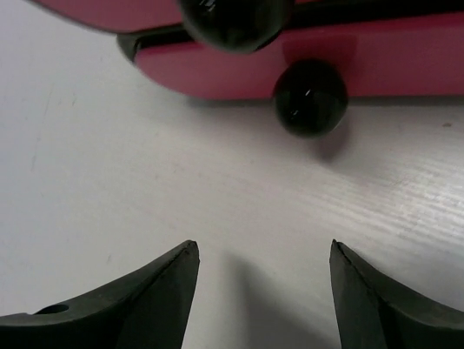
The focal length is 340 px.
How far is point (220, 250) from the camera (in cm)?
18.5
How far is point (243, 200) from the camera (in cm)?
18.3
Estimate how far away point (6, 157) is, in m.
0.284
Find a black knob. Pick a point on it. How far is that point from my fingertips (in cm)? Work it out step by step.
Where the fingertips would meet: at (263, 250), depth ≈ 14.9 cm
Black knob: at (309, 91), depth ≈ 12.4 cm
Forward = object depth - fingertip depth = 12.4 - 14.9 = -2.5 cm
Right of the fingertips ≈ 1.8 cm
Down from the fingertips ≈ -6.0 cm
Total distance = √(forward² + right² + down²) = √((-2.5)² + 1.8² + (-6.0)²) = 6.7 cm
